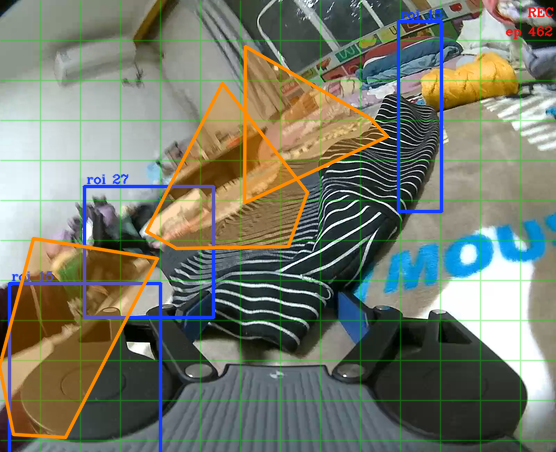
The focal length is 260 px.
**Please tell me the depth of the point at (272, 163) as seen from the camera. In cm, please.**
102 centimeters

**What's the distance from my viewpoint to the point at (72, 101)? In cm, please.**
147 centimeters

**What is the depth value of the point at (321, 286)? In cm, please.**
14 centimeters

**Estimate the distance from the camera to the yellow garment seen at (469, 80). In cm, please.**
27 centimeters

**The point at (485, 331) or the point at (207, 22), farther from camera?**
The point at (207, 22)

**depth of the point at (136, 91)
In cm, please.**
192 centimeters

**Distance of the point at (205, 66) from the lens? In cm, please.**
192 centimeters

